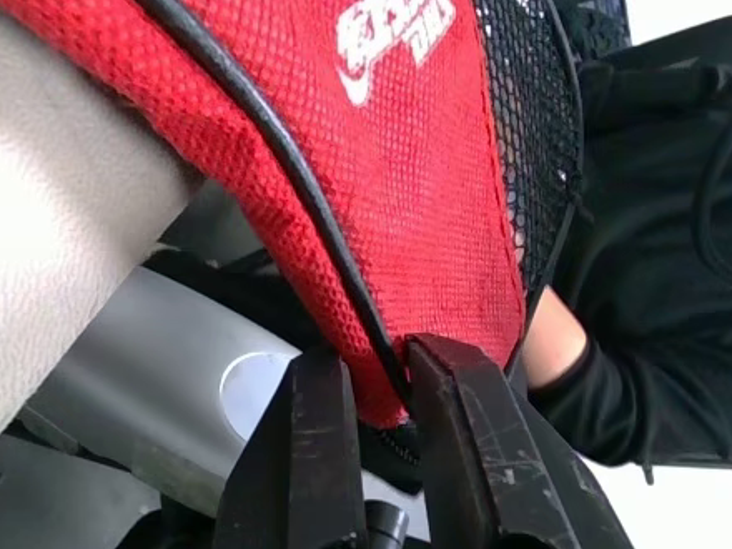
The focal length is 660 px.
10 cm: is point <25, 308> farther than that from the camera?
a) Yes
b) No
b

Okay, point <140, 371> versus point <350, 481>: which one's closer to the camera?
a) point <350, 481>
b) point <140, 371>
a

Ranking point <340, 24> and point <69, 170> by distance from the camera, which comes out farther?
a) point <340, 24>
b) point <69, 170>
a

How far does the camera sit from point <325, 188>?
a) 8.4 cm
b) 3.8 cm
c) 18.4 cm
a

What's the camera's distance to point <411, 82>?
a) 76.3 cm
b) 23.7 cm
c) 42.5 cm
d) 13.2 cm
d

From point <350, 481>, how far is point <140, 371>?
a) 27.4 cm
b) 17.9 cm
a

